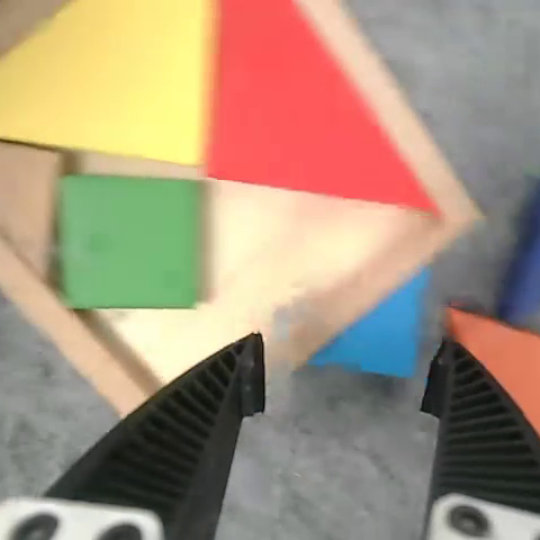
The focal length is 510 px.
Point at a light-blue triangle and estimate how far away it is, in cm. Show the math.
Position in the image: (378, 332)
Edges: (366, 312), (413, 372)
Span in the image = sqrt((413 - 366)^2 + (372 - 312)^2) = 76 px
Actual span ≈ 2.4 cm
Depth = focal length * actual span / span in the image = 510 * 2.4 / 76 = 16.1 cm
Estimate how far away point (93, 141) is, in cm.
13.5
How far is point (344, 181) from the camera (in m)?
0.147
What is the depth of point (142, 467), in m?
0.086
